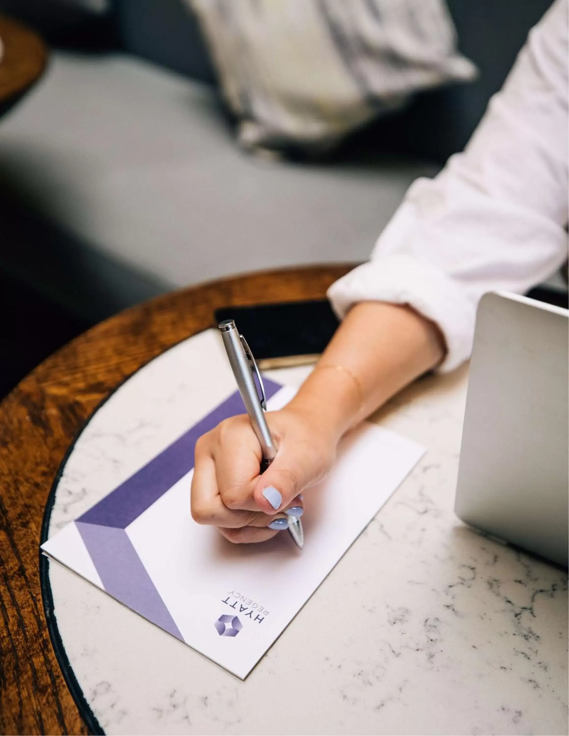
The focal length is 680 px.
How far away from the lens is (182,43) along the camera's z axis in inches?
55.1

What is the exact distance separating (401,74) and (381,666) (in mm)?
885

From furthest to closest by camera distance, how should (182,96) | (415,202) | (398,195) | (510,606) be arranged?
(182,96) > (398,195) > (415,202) > (510,606)

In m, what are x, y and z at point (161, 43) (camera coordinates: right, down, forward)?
(-0.27, -0.70, 1.46)

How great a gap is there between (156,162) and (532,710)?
101 centimetres

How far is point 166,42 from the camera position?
1.44 metres

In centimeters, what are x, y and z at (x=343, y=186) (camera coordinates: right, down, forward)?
(10, -29, 109)

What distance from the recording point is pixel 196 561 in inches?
16.1

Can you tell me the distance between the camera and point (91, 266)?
1.05 m

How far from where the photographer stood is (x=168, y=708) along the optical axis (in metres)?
0.34

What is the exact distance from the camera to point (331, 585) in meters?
0.40

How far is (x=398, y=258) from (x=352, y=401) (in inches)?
5.5

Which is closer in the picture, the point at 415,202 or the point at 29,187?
the point at 415,202

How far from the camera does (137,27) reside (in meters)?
1.49

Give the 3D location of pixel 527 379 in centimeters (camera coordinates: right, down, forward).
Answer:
(12, 1, 34)

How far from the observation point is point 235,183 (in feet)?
3.59

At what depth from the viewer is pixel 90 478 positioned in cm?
47

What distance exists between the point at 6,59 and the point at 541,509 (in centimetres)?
102

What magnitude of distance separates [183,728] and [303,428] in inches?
7.2

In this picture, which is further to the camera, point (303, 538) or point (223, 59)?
point (223, 59)

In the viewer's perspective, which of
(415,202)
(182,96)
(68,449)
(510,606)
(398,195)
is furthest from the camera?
(182,96)

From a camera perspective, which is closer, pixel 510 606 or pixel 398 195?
pixel 510 606

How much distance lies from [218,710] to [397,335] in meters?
0.29
